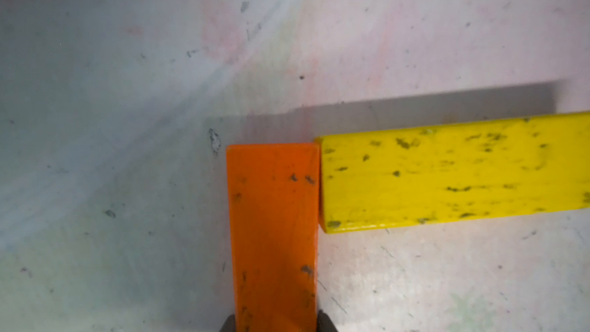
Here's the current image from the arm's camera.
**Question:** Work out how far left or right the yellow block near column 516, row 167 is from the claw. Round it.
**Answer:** right by 0.07 m

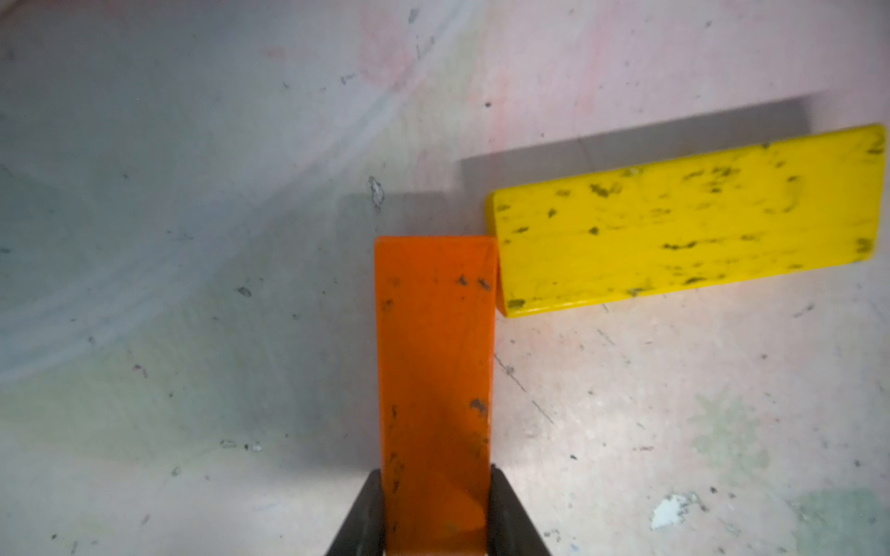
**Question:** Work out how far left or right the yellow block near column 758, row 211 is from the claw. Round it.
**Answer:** right by 0.08 m

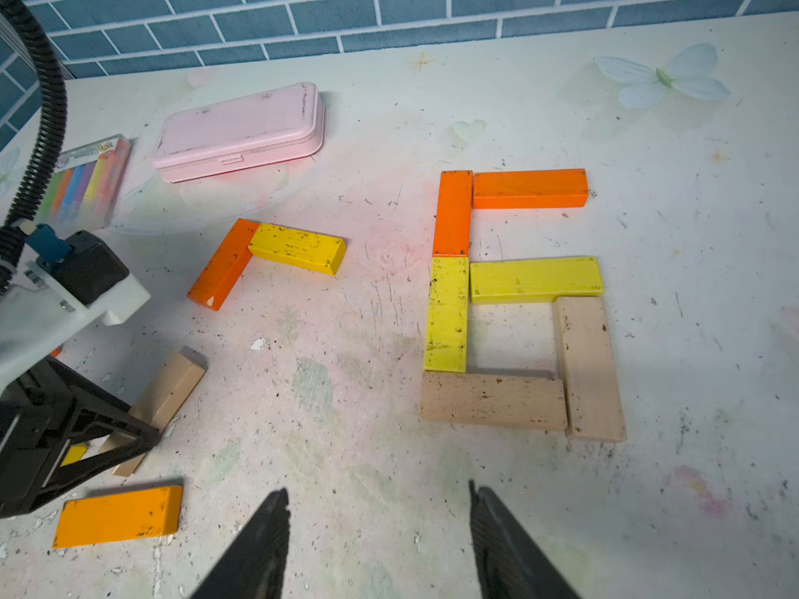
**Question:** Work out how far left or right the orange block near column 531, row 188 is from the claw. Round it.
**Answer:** right by 0.13 m

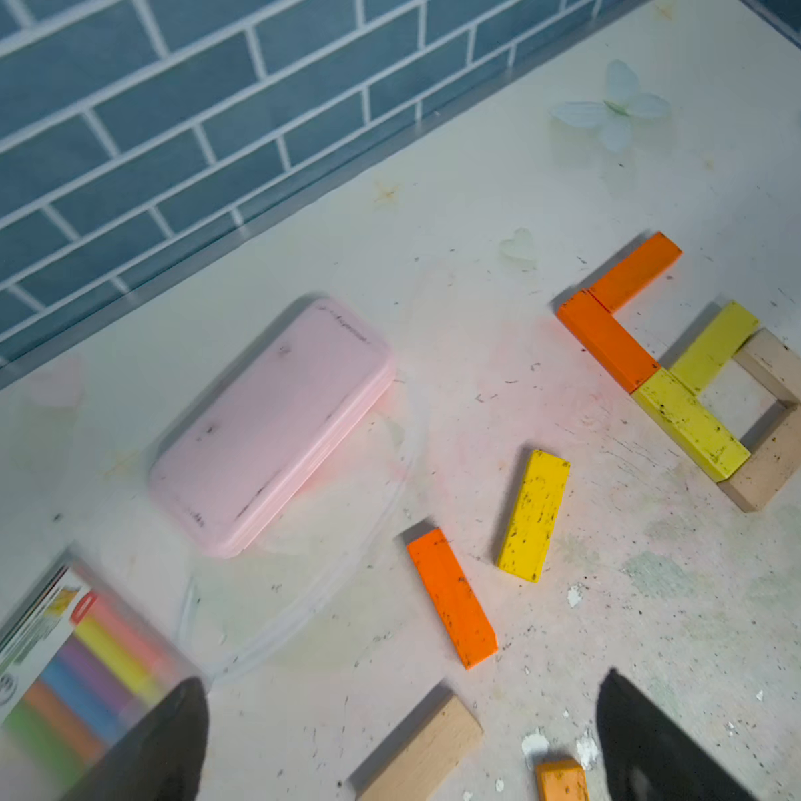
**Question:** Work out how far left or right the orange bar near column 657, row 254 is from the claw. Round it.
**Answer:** right by 0.22 m

